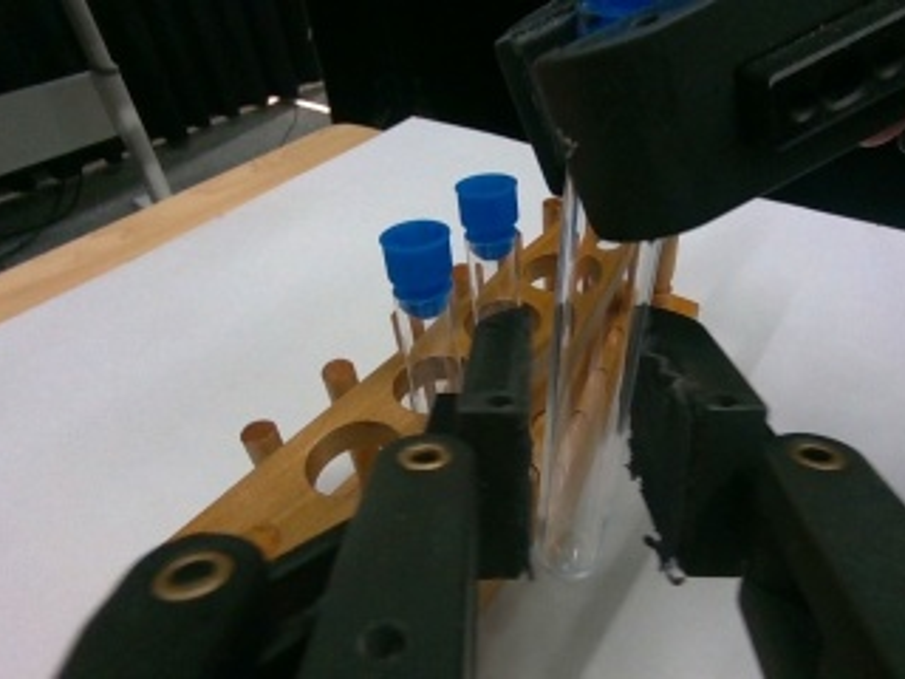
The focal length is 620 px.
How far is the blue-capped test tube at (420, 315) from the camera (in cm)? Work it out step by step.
Real size ≈ 1.5 cm
Endpoints: (391, 319), (450, 313)
Size in the image = √((450 - 391)² + (319 - 313)²) = 59 px
Distance = focal length · real size / size in the image = 620 · 1.5 / 59 = 15.8 cm
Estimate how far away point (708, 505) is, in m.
0.077
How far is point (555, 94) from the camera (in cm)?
6.8
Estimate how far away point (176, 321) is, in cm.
32.4
